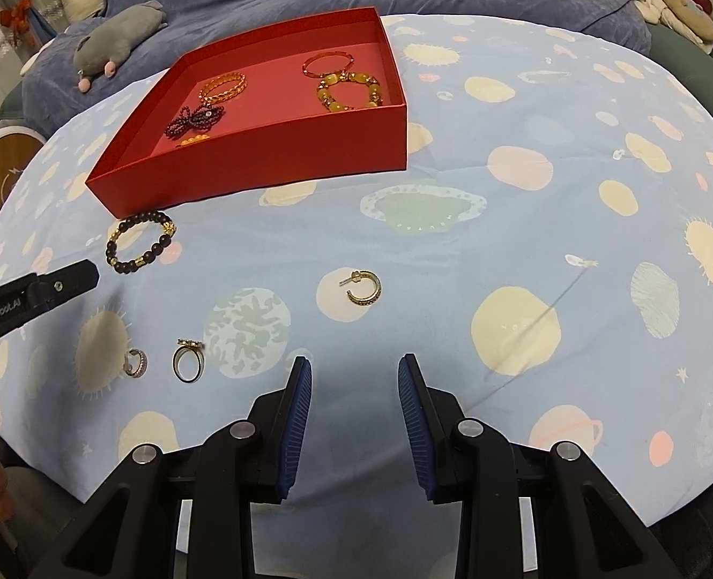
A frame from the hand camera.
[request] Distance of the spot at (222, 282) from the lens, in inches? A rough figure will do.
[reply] 7 inches
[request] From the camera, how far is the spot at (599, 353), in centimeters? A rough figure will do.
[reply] 13 centimeters
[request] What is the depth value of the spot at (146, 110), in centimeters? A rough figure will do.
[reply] 25 centimeters
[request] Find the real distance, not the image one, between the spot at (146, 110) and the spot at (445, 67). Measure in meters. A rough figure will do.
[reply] 0.30 meters
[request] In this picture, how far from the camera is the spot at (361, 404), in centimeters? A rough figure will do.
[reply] 14 centimeters
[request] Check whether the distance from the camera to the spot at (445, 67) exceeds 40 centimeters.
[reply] no
